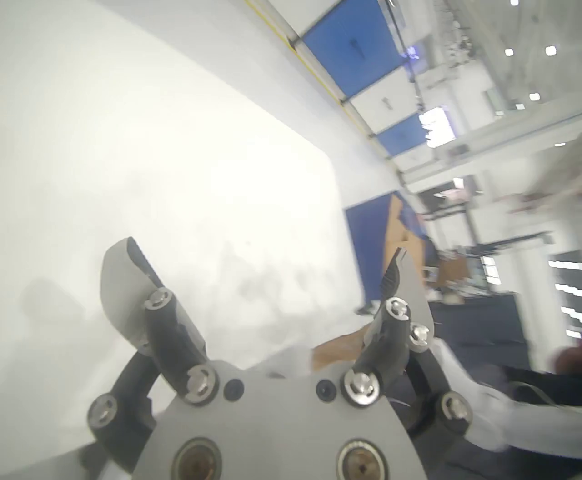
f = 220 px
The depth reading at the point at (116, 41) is 0.3 metres.
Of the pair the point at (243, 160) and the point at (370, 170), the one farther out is the point at (370, 170).
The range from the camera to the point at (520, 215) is 4.8 metres.
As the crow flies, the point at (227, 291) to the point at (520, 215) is 7.4 metres.
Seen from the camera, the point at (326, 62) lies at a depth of 3.1 metres.
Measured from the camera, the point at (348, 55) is 3.0 metres away.
